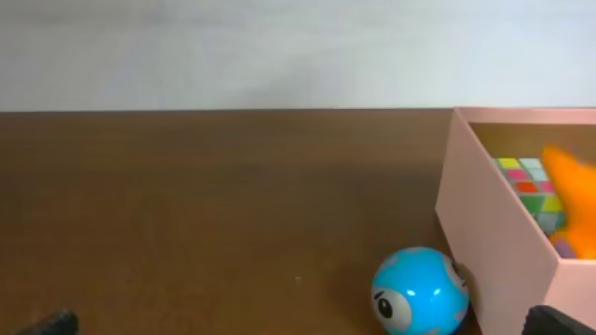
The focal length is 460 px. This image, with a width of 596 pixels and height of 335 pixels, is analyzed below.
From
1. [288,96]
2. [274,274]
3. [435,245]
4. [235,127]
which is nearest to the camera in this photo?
[274,274]

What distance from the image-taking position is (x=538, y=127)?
383mm

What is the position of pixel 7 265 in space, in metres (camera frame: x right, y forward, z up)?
(-0.224, 0.356, -0.075)

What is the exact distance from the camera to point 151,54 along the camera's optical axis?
0.583 metres

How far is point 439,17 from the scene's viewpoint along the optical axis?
56.5 centimetres

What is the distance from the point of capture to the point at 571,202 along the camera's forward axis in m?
0.255

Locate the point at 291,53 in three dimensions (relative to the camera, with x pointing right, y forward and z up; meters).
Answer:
(-0.008, 0.585, 0.146)

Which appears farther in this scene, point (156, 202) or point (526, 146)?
point (156, 202)

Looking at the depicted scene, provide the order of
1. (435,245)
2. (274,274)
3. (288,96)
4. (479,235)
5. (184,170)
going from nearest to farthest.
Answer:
(479,235)
(274,274)
(435,245)
(184,170)
(288,96)

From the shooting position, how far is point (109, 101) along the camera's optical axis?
612 millimetres

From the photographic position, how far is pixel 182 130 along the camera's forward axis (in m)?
0.564

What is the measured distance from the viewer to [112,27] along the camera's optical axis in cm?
56.7

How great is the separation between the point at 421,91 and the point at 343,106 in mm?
106

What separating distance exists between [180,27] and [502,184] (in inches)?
17.18

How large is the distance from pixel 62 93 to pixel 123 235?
12.25 inches

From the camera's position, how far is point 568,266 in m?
0.219

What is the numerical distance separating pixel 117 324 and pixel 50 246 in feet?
0.376

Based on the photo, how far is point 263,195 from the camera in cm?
44.1

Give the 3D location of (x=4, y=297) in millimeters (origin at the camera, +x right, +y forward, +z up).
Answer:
(-208, 327, -92)

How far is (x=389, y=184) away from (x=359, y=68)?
0.200m

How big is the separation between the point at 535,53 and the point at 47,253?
1.953 ft

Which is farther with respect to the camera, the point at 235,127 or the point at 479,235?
the point at 235,127
